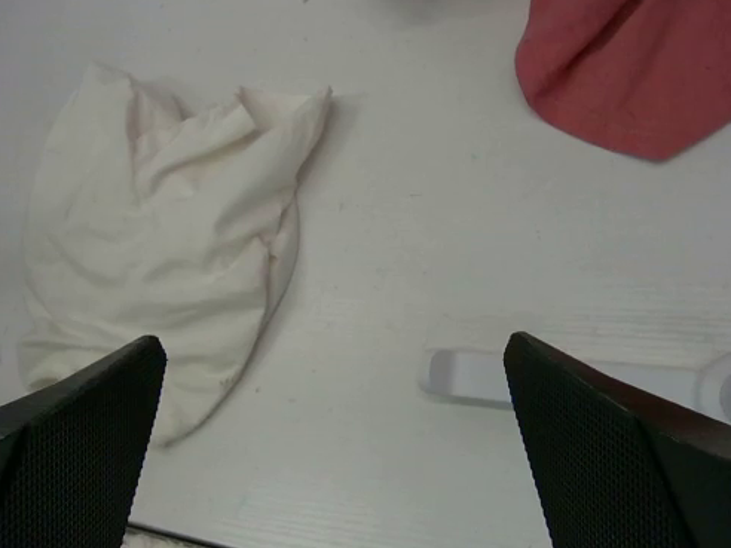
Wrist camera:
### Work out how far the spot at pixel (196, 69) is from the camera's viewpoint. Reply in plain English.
23.6 in or so.

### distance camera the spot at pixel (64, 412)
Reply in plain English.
It's roughly 3.7 in from the lens.

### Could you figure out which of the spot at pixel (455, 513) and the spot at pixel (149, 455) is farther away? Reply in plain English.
Looks like the spot at pixel (149, 455).

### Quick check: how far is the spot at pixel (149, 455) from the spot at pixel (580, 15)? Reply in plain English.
Approximately 18.7 in.

